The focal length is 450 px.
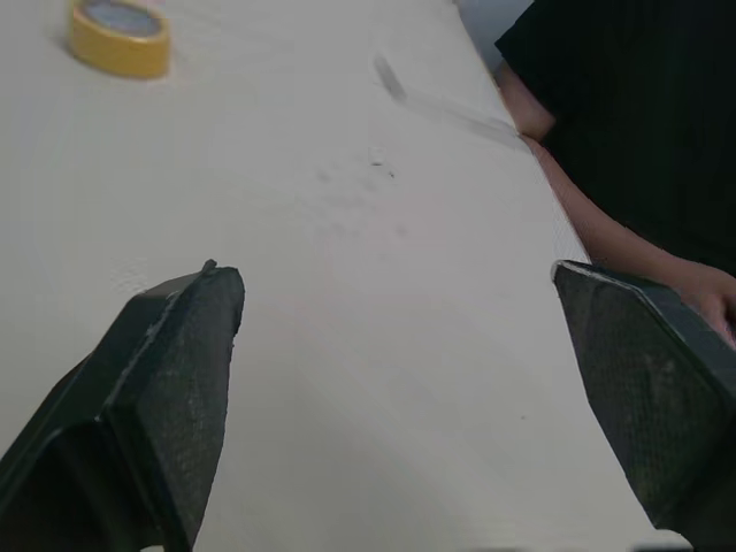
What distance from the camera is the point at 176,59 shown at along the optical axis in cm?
26.9

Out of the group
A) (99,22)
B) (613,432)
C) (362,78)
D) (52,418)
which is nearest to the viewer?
(52,418)

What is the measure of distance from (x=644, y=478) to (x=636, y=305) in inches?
1.04

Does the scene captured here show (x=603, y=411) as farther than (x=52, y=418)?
Yes

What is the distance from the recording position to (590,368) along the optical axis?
84 millimetres

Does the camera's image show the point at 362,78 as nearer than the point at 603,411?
No

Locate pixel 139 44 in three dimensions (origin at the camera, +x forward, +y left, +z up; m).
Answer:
(0.224, 0.116, 0.118)

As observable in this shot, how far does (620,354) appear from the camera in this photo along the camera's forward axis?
0.073 m

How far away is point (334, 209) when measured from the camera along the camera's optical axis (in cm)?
22.9

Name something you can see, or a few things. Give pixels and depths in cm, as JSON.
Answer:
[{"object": "yellow tape roll", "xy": [119, 35], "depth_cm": 22.0}]

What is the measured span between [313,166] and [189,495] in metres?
0.205

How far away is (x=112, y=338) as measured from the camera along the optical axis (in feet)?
0.203

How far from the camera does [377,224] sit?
0.769 feet

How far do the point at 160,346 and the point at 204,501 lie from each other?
2.7cm

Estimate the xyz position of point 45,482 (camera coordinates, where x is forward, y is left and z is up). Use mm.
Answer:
(52, 38, -24)

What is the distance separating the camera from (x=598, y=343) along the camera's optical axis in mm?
80

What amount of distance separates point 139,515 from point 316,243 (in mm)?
155

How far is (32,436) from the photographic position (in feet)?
0.176
